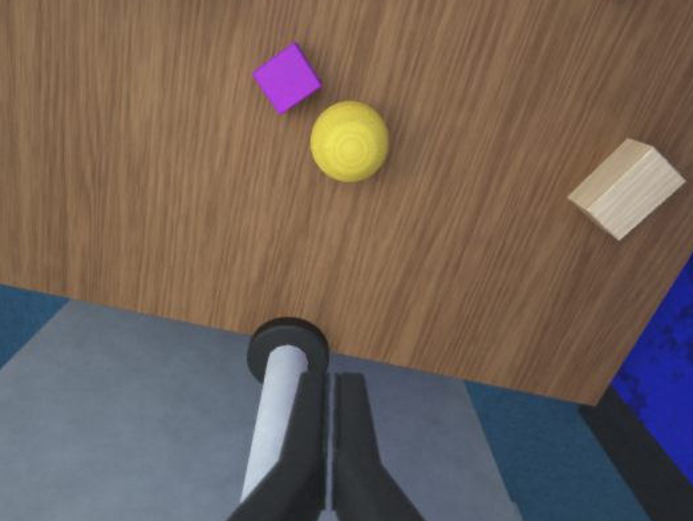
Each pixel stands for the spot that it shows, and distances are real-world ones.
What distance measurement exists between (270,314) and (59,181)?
0.791 feet

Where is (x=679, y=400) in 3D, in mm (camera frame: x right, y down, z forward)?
(384, 162, 551)

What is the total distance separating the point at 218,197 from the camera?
449mm

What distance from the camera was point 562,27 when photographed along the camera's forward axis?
397 mm

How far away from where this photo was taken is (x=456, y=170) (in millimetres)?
446

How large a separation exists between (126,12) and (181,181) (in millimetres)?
144

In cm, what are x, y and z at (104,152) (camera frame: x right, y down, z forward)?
(-22.3, -10.0, 42.7)

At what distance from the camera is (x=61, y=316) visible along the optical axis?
0.816 meters

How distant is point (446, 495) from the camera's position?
69.9cm

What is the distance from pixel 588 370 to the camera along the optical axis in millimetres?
553

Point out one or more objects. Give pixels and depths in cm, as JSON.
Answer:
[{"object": "ball", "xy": [349, 141], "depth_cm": 36.6}, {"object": "block", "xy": [287, 79], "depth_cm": 37.8}]

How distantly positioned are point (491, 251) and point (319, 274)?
179 mm

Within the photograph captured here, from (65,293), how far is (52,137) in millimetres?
163

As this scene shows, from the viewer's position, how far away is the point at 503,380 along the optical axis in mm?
556

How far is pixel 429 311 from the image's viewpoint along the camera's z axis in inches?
20.16
